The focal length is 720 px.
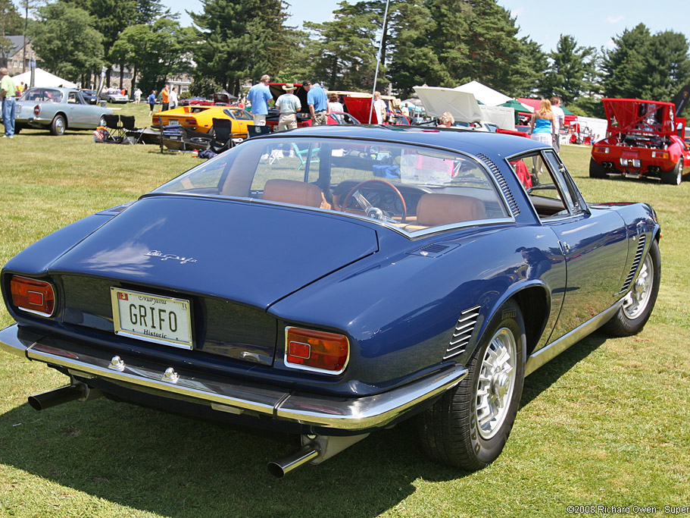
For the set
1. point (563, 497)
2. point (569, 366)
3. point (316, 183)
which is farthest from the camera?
point (569, 366)

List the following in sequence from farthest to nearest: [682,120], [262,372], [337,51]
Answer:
[337,51], [682,120], [262,372]

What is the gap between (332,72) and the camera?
77.1 m

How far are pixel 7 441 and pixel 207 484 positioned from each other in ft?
3.09

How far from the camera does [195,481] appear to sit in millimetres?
2783

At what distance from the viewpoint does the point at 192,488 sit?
2728 millimetres

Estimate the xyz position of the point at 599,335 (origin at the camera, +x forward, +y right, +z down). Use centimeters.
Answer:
(507, 179, 54)

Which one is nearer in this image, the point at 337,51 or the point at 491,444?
the point at 491,444

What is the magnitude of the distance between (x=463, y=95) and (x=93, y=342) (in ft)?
101

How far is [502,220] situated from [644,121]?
16.7 m

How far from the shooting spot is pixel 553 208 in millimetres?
4095

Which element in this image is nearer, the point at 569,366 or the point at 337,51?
the point at 569,366

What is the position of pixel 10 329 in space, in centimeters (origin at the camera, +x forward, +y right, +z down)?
(291, -136, 29)

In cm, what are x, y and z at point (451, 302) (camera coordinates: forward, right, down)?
(256, 38, 16)

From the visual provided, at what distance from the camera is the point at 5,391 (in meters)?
3.56

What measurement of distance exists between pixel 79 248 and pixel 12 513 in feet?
3.22

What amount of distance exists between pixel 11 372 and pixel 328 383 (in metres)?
2.30

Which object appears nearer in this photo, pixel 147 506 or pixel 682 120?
pixel 147 506

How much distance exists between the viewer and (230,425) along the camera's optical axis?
2474 mm

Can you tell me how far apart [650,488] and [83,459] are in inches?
90.7

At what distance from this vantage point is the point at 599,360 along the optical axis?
179 inches

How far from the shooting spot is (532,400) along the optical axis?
383cm

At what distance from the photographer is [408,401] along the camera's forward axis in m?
2.36
